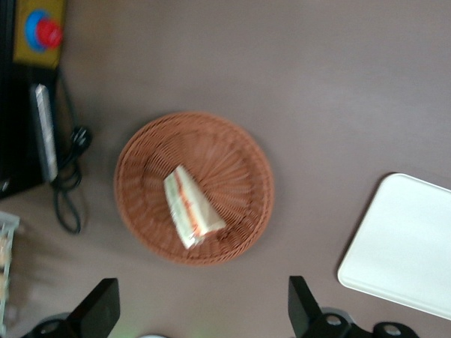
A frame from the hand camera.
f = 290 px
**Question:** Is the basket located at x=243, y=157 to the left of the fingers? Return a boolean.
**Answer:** false

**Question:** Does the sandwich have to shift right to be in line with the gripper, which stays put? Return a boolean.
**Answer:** true

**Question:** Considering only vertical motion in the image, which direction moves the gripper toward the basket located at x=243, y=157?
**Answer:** up

